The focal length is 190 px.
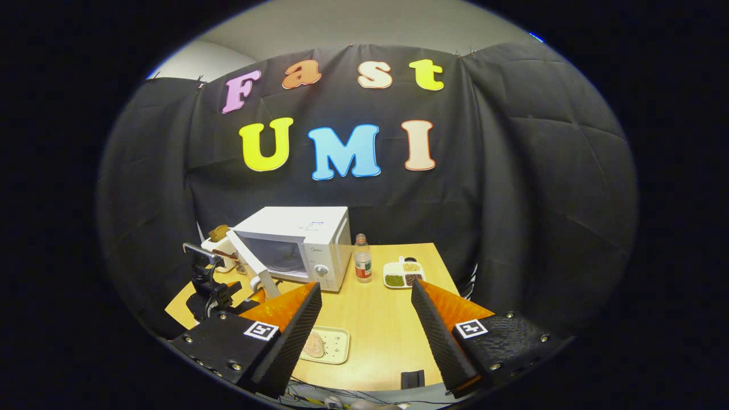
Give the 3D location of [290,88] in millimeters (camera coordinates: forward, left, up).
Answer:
(685, 393, 718)

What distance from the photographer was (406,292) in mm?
545

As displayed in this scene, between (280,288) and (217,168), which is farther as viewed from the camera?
(217,168)

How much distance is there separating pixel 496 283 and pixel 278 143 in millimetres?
1295

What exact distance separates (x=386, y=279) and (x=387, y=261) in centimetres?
13.2

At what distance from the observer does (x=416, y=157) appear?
0.84m

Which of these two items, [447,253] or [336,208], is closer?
[336,208]

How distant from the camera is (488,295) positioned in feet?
2.07

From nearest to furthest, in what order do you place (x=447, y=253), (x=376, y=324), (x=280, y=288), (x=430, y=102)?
(x=376, y=324) → (x=280, y=288) → (x=430, y=102) → (x=447, y=253)

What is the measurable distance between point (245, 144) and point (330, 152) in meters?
0.48

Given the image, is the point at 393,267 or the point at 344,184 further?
the point at 344,184

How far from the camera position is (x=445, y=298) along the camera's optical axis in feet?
0.35

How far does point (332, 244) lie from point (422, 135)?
713mm

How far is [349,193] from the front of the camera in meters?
0.89

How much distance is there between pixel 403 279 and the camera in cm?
59.8

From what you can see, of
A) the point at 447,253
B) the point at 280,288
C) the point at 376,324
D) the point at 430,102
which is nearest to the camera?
the point at 376,324

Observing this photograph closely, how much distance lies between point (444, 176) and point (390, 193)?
300 millimetres

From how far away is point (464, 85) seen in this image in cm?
66.7

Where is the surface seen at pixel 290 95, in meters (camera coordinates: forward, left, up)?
(0.702, 0.384, 0.664)

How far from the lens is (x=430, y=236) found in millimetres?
966

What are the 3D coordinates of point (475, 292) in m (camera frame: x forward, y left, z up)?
(0.729, -0.580, -0.494)

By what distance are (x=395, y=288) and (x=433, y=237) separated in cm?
50.6

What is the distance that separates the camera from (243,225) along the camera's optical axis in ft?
1.88
